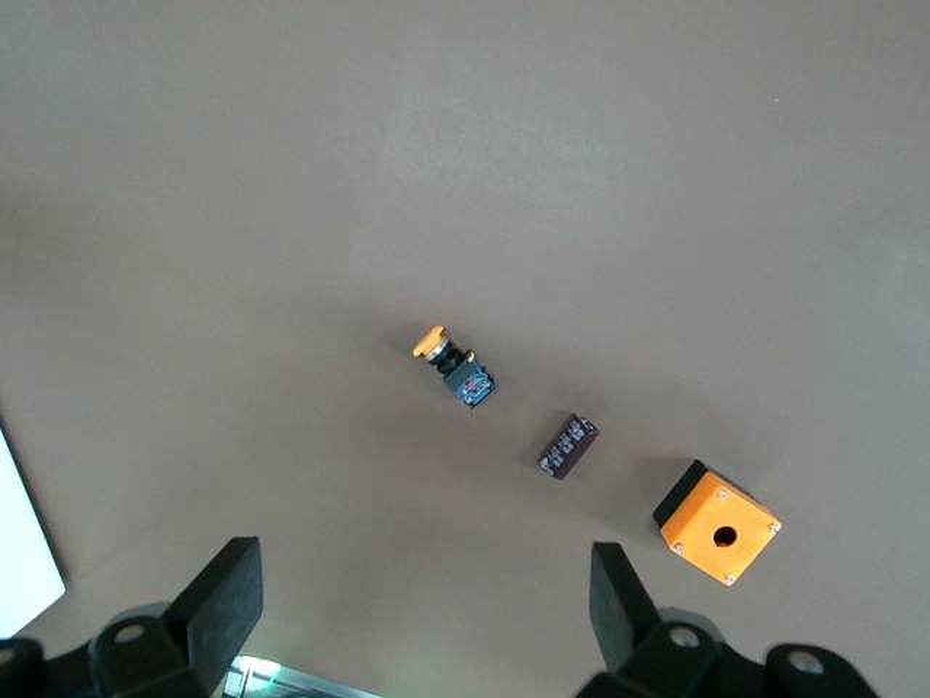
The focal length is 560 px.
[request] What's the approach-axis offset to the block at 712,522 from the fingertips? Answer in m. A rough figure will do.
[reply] 0.33 m.
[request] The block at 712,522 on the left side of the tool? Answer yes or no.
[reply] No.
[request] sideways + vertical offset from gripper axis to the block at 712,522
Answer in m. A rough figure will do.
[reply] Right 0.24 m, down 0.14 m.
